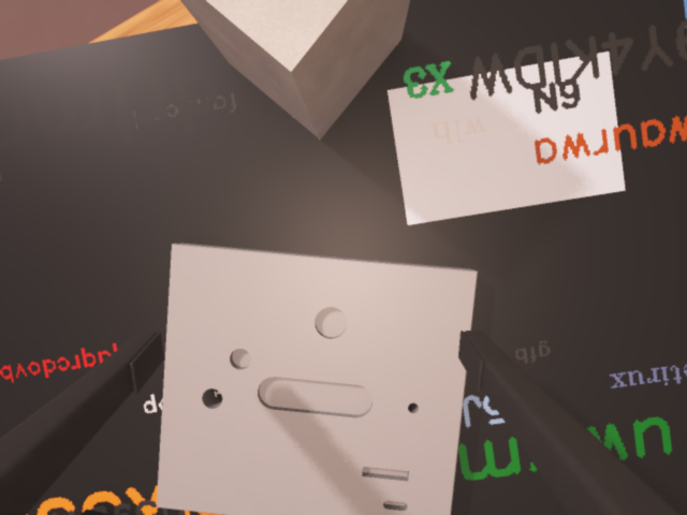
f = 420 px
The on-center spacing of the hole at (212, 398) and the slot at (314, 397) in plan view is 4.7 centimeters.
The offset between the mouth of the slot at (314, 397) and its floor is 0.3 centimeters.
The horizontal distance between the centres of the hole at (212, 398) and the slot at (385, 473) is 8.6 centimeters.
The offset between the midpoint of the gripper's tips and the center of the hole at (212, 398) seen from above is 6.0 centimeters.
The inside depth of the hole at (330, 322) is 0.3 centimeters.
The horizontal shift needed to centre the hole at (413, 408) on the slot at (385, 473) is 3.3 centimeters.
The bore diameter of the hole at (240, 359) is 1.0 centimeters.
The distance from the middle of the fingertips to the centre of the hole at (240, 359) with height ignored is 4.0 centimeters.
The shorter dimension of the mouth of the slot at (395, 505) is 0.4 centimeters.
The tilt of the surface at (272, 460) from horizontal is 0°.
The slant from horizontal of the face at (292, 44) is 0°.
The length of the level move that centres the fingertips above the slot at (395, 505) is 9.0 centimeters.
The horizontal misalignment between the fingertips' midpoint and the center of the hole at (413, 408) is 5.6 centimeters.
